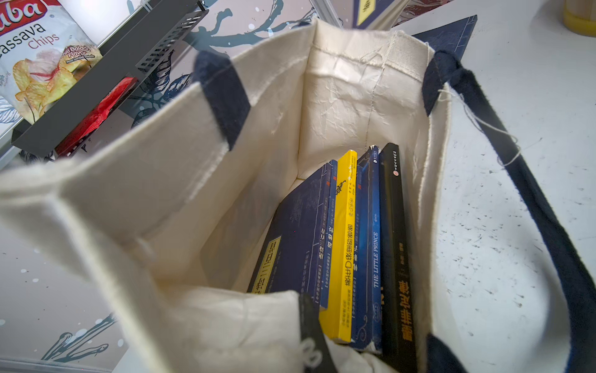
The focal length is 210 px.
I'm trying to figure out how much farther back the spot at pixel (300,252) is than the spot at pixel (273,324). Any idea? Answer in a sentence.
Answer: The depth gap between the spot at pixel (273,324) and the farther spot at pixel (300,252) is 124 mm.
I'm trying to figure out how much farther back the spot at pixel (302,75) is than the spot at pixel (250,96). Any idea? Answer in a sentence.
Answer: The depth gap between the spot at pixel (250,96) and the farther spot at pixel (302,75) is 81 mm.
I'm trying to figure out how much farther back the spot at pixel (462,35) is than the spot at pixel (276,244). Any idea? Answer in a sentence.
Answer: The depth gap between the spot at pixel (276,244) and the farther spot at pixel (462,35) is 95 mm.
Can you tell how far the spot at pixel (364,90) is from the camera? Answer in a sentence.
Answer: From where the picture was taken, the spot at pixel (364,90) is about 210 mm away.
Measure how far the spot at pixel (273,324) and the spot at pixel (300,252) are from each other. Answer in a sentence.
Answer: The spot at pixel (273,324) and the spot at pixel (300,252) sit about 125 mm from each other.
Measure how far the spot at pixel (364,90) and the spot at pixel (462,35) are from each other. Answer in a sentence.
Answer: distance from the spot at pixel (364,90) to the spot at pixel (462,35) is roughly 272 mm
